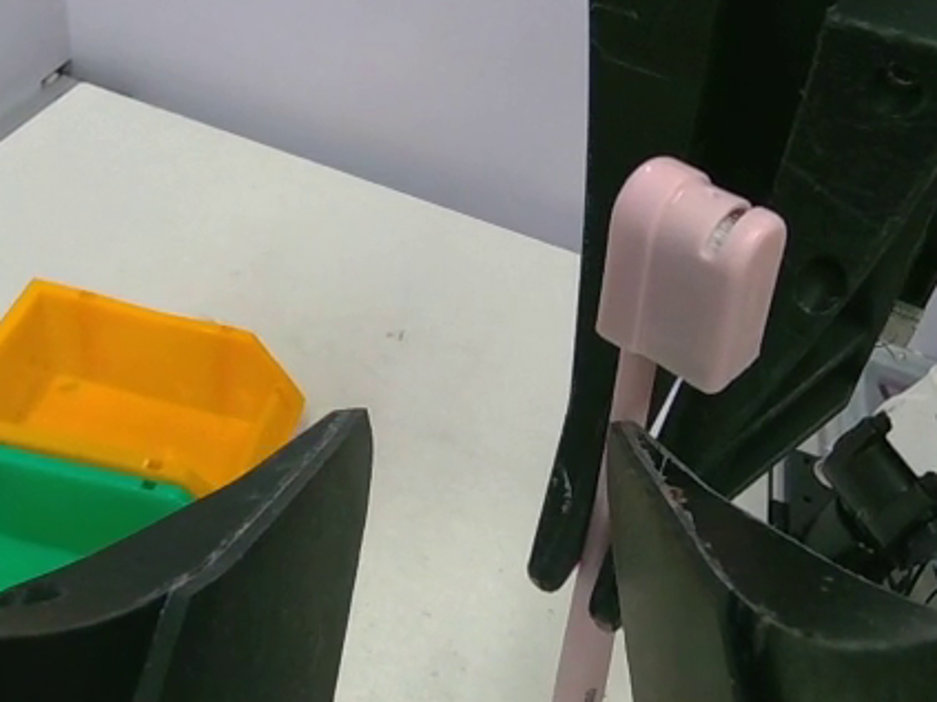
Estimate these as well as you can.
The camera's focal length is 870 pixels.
1. To center the gripper on the toothbrush at (663, 326), go left or right?
Right.
2. Compute the depth of the toothbrush at (663, 326) in camera coordinates. A rough figure will do.
About 12cm.
